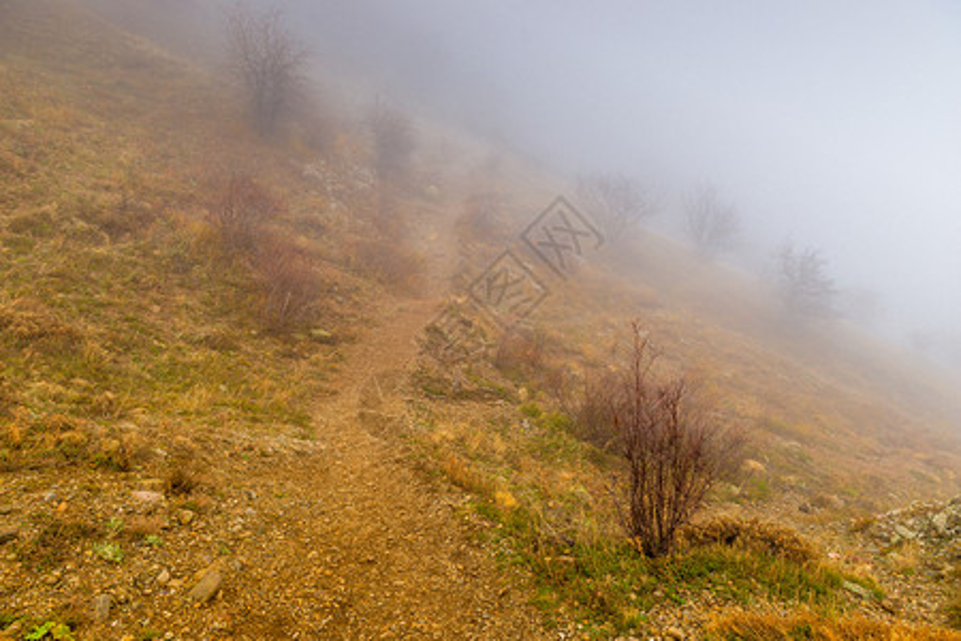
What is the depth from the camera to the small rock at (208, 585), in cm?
353.1
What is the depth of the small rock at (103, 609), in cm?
306.9
